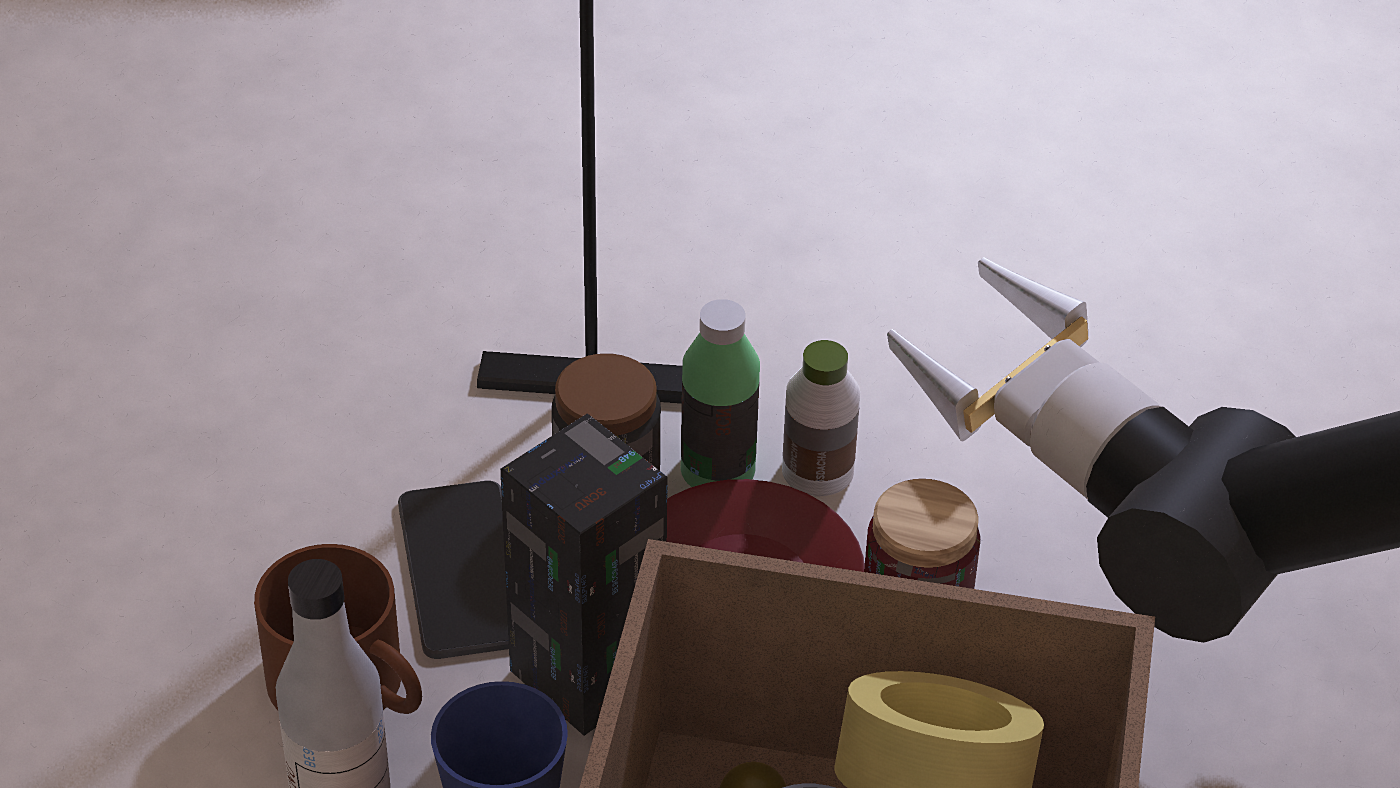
From the lens, pixel (1022, 472) is about 1.9 m away.
Of the bottle near (719, 398) and pixel (1305, 109), the one with the larger depth is pixel (1305, 109).
The box near (575, 559) lies at roughly 1.7 m from the camera.
Straight-line distance, the bottle near (719, 398) to the box near (575, 559): 0.2 m.
Looking at the phone near (457, 567) and pixel (563, 156), the one further back is pixel (563, 156).
The vector from the phone near (457, 567) to pixel (274, 65) has a length of 0.6 m.
